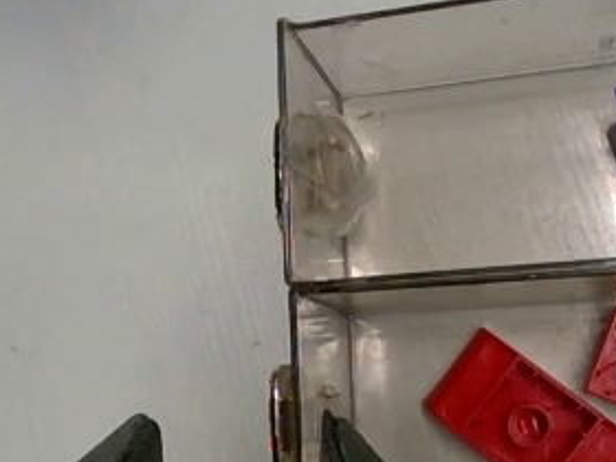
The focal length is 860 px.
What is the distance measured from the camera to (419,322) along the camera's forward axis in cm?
29.8

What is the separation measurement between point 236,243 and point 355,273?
4.7 centimetres

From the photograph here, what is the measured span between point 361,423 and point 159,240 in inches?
4.10

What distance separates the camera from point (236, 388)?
31.2 cm

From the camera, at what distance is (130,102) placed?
34.5 cm

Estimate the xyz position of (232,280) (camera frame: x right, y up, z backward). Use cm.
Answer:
(-2.8, -1.9, -32.0)

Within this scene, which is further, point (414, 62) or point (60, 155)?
point (60, 155)

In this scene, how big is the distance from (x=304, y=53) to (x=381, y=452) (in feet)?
0.440

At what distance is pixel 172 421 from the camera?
316 mm

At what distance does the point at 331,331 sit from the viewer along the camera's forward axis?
280mm

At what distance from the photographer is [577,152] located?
29.5 centimetres

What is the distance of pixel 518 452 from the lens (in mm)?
262

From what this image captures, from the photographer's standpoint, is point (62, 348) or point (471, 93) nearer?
point (471, 93)

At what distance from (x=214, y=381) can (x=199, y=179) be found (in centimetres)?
7.7

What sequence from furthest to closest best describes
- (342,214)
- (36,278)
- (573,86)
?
(36,278) > (573,86) > (342,214)

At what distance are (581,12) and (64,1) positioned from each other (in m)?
0.208

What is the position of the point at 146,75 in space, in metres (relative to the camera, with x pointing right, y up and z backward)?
(-0.064, 0.060, -0.345)

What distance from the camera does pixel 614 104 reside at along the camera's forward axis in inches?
11.57

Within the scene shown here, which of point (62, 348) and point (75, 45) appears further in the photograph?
point (75, 45)

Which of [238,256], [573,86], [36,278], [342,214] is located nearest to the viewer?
[342,214]

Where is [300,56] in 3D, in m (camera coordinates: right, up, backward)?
(-0.003, 0.052, -0.268)

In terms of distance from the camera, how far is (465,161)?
0.304 metres
